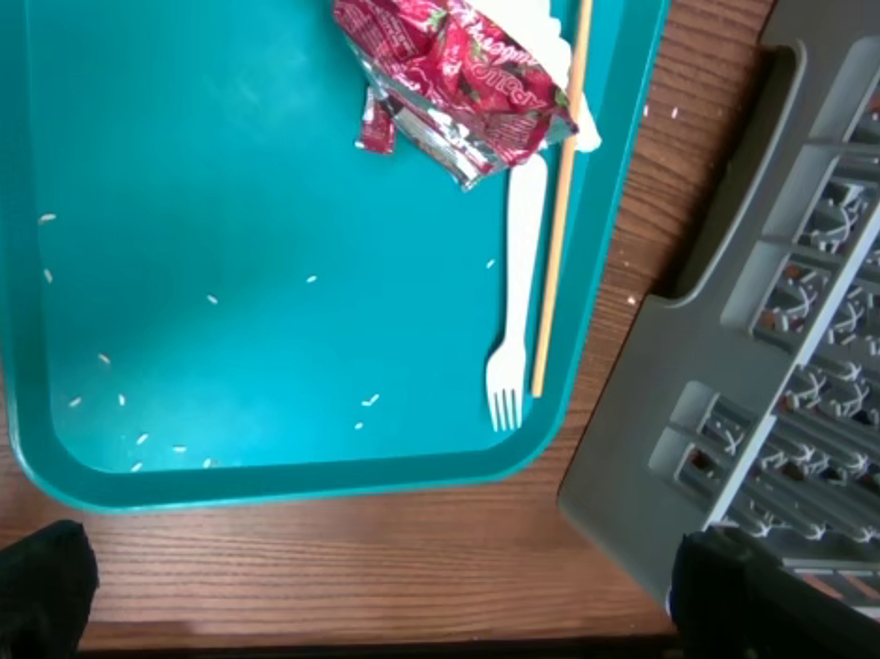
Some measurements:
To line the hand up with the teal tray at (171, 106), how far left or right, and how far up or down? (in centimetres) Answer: Slide 9.1 centimeters left and 4.8 centimeters up.
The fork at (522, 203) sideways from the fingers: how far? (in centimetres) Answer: Looks like 7.3 centimeters right.
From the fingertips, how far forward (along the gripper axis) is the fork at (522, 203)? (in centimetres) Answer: Estimated 25.1 centimeters.
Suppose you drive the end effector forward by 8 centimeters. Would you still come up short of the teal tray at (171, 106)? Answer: yes
